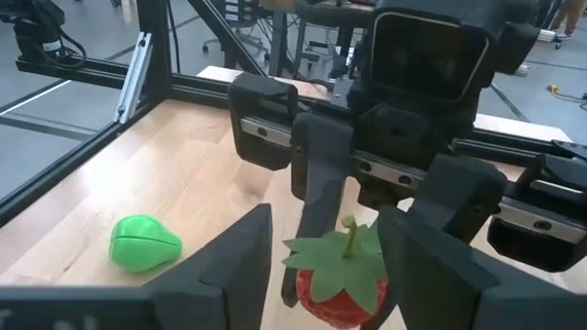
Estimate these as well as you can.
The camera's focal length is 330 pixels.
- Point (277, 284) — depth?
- 30.8 cm
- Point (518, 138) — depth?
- 60.2 cm
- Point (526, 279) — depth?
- 6.1 cm
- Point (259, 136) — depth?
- 19.3 cm
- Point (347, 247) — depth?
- 11.9 cm
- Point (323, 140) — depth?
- 15.5 cm
